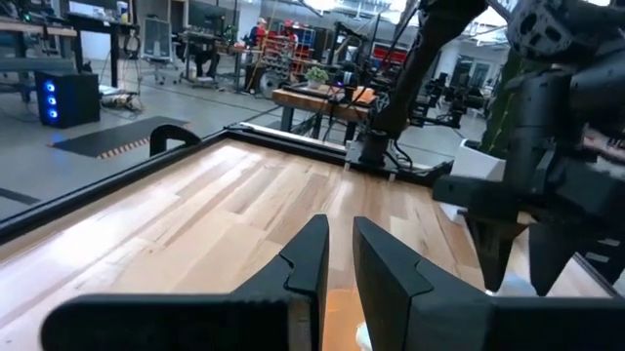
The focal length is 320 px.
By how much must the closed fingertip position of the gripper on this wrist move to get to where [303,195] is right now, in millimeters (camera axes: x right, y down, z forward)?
(-33, 15, 500)

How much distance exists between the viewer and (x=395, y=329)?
66 millimetres

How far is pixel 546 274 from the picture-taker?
321mm

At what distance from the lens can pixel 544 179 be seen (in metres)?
0.269

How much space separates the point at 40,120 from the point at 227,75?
2839 mm

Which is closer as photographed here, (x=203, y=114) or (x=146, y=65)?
(x=203, y=114)

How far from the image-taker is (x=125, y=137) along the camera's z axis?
3.029 m

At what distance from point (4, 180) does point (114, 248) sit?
8.099 feet

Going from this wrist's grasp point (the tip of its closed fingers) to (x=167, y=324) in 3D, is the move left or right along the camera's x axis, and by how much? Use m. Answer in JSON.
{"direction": "left", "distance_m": 0.027}

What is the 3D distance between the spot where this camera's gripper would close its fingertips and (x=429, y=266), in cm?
4.4

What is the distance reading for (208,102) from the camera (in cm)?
461.9

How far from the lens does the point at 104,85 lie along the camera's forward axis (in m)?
3.991

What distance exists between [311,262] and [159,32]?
6006mm

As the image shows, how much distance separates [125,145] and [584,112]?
3245mm

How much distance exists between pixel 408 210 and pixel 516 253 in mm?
199

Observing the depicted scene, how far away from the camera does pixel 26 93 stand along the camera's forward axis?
133.07 inches

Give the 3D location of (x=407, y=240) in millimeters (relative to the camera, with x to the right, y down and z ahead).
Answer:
(154, 104, 523)

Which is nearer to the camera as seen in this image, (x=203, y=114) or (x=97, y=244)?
(x=97, y=244)

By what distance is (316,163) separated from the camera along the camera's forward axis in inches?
31.68

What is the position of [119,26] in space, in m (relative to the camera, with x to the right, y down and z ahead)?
(-2.408, -1.866, 3.856)

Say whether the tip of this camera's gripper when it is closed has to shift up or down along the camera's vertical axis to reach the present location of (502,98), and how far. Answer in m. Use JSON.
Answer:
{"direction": "up", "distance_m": 0.164}

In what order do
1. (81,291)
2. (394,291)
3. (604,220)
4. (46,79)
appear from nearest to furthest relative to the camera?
(394,291), (604,220), (81,291), (46,79)

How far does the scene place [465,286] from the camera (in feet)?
0.197

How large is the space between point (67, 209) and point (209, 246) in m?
0.197

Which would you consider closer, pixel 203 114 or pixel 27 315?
pixel 27 315

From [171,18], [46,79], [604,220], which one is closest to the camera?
[604,220]

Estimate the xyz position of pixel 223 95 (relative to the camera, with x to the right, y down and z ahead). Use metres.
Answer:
(-1.464, -1.323, 5.033)
